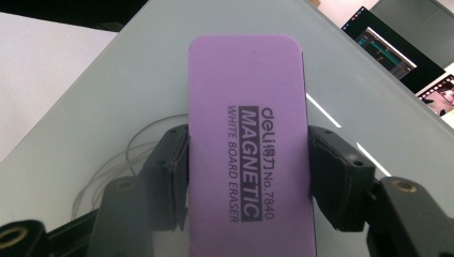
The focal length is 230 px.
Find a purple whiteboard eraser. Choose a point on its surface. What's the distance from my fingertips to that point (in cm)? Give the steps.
Where the fingertips would meet: at (245, 141), depth ≈ 11.2 cm
Purple whiteboard eraser: at (251, 213), depth ≈ 7.9 cm
Ahead = object depth − fingertip depth = 7.9 − 11.2 = -3.3 cm
Right of the fingertips ≈ 0.0 cm
Down from the fingertips ≈ 2.3 cm
Distance = √(ahead² + right² + down²) = √((-3.3)² + 0.0² + 2.3²) = 4.0 cm
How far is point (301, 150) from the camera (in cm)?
8.2
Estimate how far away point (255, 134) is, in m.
0.082
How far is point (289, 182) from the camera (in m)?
0.081
